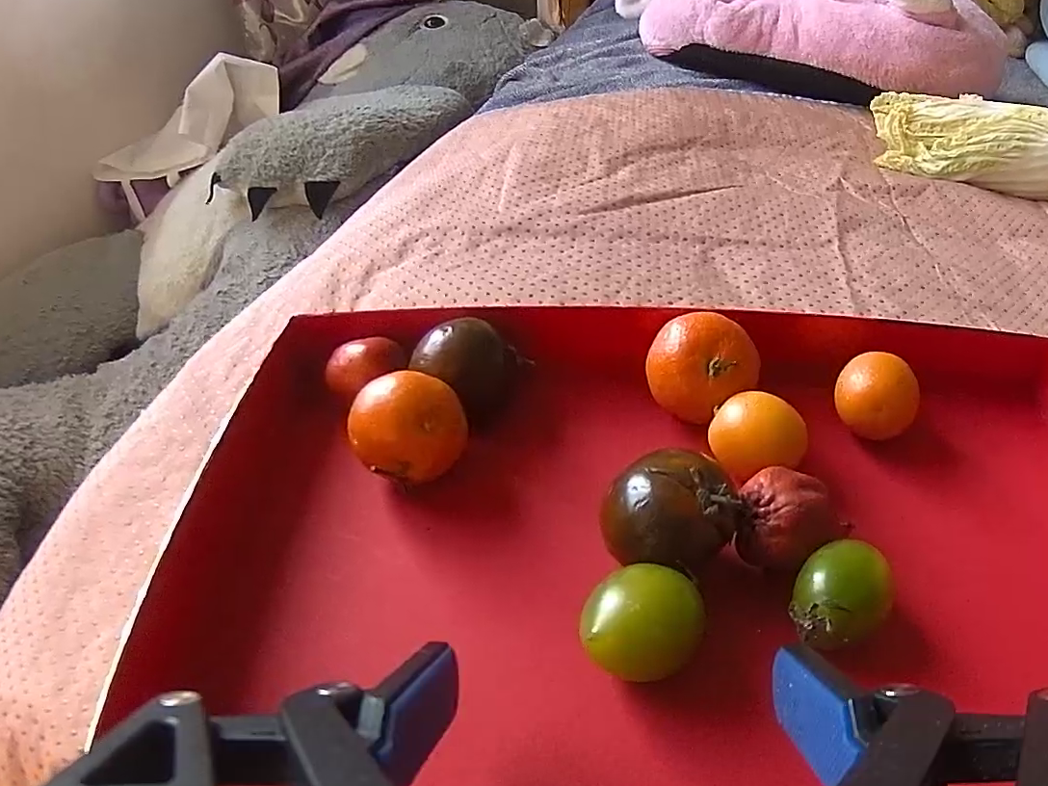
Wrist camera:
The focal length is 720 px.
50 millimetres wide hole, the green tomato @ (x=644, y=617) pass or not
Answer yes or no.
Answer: Yes
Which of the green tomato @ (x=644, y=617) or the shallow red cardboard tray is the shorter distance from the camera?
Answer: The green tomato
